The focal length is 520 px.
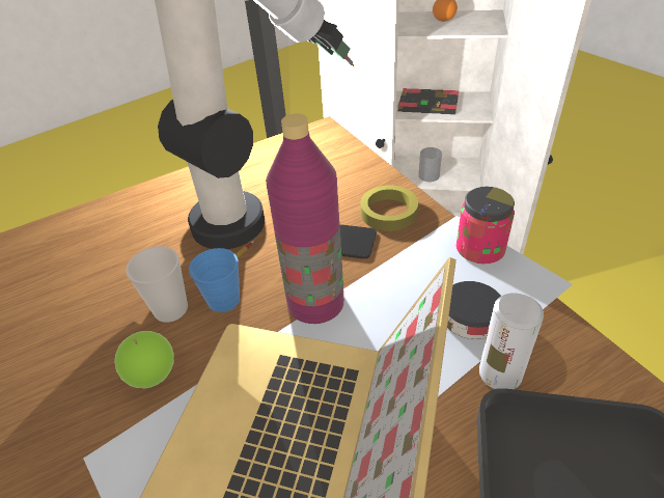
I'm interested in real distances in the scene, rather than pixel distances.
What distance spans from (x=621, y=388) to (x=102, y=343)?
27.99 inches

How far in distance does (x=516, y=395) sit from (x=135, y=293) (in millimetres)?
585

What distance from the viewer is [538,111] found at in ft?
4.500

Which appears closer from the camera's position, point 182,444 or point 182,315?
point 182,444

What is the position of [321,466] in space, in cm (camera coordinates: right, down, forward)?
(-1.3, 25.0, 59.9)

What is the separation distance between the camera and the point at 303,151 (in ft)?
1.956

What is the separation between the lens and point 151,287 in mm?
718

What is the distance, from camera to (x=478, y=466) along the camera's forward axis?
0.605 meters

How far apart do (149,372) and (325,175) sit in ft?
1.111

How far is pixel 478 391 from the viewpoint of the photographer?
0.676m

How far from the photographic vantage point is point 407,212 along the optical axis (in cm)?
90.7

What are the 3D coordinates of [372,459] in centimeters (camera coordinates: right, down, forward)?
(4.0, 21.0, 52.4)

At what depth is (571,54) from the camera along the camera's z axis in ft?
3.961

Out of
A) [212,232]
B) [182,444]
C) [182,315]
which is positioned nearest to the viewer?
[182,444]

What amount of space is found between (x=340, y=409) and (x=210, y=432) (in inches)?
6.47

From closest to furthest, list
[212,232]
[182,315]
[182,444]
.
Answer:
[182,444] < [182,315] < [212,232]

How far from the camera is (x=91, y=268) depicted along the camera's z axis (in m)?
0.882

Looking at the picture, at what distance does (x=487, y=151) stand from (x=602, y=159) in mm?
913

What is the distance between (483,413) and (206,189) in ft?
1.730

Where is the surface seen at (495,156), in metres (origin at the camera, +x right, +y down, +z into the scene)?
(0.503, -0.287, 1.638)

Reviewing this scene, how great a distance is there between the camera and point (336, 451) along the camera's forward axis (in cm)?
61.1

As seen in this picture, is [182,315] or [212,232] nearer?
[182,315]

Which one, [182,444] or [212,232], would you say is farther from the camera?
[212,232]
